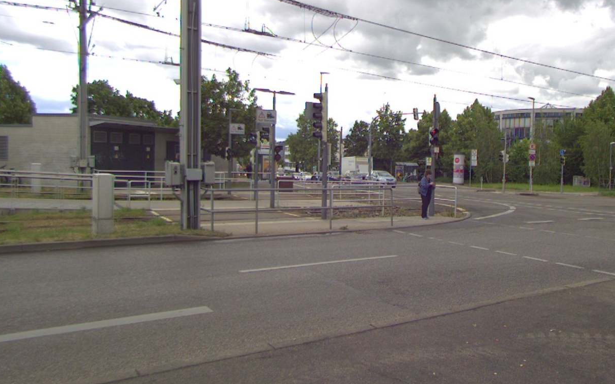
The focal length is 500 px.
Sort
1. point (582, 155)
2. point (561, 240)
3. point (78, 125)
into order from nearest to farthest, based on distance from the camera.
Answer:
point (561, 240), point (78, 125), point (582, 155)

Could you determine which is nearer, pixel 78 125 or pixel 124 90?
pixel 78 125

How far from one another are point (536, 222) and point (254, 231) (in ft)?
27.7

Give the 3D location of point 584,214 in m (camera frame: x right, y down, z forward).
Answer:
(9.80, 0.80, 17.02)

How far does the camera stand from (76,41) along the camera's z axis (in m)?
22.6

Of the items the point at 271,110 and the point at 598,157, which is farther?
the point at 598,157

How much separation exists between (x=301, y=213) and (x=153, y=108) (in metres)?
50.8

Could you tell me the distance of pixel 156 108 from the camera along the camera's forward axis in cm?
7214

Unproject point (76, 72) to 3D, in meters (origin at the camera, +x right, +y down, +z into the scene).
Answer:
(-10.01, -5.02, 22.64)

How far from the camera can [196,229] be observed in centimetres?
1075

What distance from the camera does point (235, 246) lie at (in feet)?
31.1

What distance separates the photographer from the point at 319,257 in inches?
333

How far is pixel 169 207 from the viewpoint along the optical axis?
1664 cm

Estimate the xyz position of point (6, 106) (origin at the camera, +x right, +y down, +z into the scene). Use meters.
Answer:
(-23.99, -6.63, 42.24)

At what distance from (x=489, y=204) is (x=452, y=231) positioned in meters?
10.4

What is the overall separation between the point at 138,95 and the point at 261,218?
50361mm

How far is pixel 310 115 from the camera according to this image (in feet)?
49.3

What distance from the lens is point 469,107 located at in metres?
73.0

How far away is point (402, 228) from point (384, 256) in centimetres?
398

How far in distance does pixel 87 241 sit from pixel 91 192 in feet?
4.65

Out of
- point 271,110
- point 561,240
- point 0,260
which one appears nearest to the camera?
point 0,260

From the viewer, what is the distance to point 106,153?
2899cm

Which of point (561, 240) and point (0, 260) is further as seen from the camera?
point (561, 240)
